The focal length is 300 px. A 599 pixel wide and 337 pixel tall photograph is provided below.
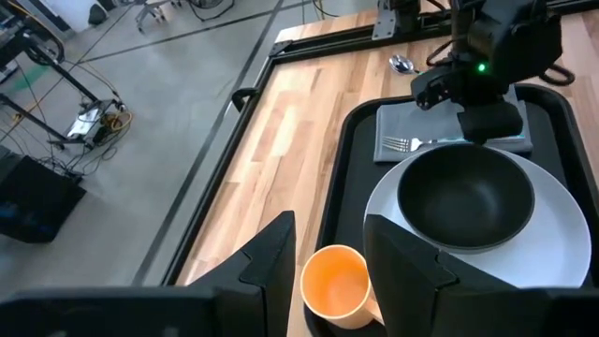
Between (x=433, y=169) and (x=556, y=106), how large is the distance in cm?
21.8

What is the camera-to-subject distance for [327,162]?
1.927 ft

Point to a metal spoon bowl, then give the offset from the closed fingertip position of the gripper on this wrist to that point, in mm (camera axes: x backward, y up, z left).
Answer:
(401, 64), offset (-533, 247, -200)

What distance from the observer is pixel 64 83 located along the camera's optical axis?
3636mm

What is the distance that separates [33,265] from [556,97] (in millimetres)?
2927

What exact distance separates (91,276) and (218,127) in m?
1.287

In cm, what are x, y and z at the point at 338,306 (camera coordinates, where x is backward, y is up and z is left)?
(-39.8, -17.8, -4.8)

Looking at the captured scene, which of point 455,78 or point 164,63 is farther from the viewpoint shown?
point 164,63

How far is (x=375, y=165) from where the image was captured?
538mm

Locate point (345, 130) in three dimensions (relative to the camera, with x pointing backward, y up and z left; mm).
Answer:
(-586, 79, -84)

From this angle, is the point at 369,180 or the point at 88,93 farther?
the point at 88,93

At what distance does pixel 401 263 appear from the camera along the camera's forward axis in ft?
0.241

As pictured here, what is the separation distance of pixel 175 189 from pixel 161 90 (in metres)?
1.423

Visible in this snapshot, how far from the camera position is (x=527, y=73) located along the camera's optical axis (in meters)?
0.303

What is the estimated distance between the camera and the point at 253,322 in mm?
49

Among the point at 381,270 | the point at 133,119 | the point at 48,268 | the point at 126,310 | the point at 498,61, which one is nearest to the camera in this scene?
the point at 126,310

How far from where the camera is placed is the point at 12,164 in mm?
2067

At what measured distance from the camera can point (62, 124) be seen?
2996 millimetres
